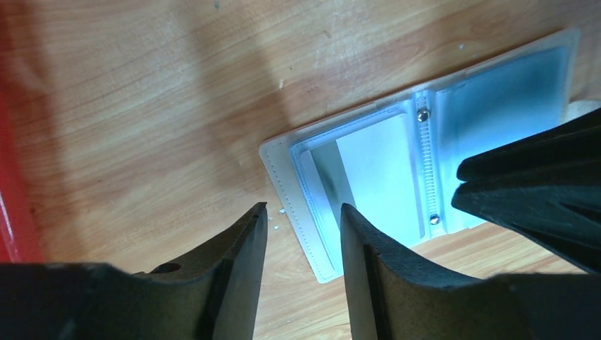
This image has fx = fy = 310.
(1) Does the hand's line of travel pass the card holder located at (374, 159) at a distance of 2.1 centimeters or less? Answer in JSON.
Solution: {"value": false}
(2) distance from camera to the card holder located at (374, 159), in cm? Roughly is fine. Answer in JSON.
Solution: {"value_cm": 16}
